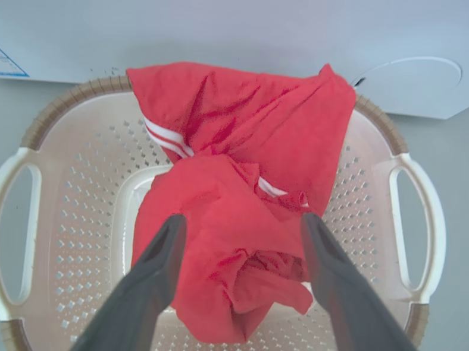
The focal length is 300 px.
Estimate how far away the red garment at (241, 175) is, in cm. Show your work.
Actual size: about 22.3 cm
Opposite edges: (241, 71), (241, 341)
Size in the image = 341 - 71 = 270 px
Depth = focal length * actual size / size in the image = 300 * 22.3 / 270 = 24.8 cm
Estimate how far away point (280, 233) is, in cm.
23.1
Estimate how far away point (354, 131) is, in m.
0.266
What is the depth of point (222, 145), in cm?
27.2
